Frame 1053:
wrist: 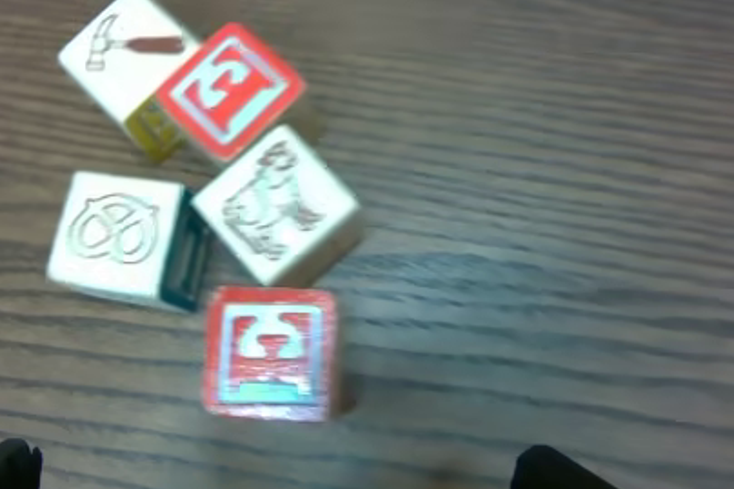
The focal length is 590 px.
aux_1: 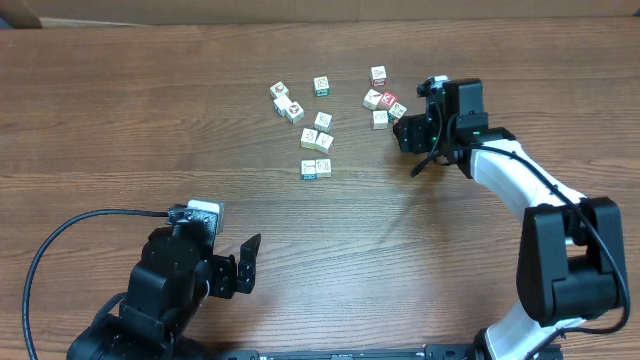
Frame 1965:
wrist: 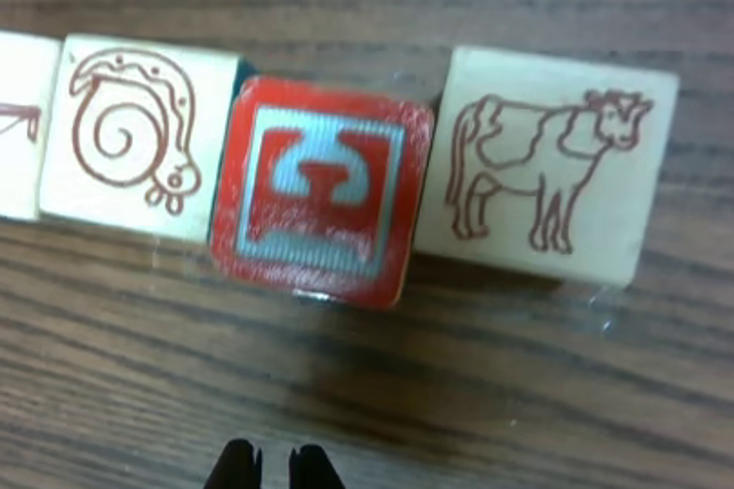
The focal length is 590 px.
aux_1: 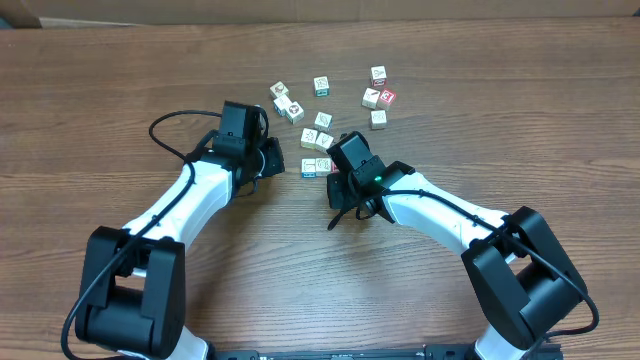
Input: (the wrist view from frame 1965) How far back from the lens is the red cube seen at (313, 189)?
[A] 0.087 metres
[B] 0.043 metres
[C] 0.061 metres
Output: A
